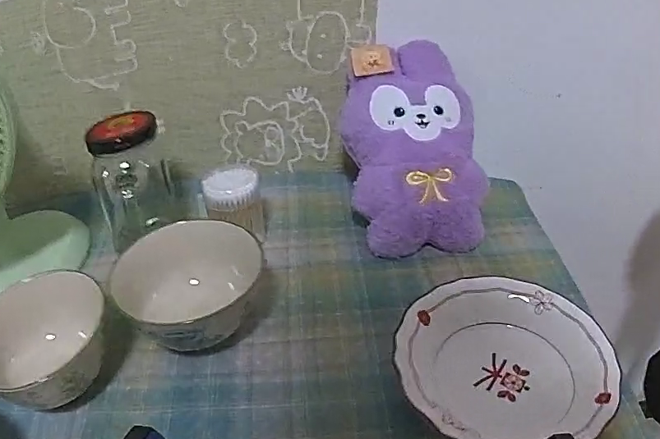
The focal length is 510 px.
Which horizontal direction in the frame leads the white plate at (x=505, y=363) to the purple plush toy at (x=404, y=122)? left
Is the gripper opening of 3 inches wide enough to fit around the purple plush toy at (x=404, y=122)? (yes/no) no
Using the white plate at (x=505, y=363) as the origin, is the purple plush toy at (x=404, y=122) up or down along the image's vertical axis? up
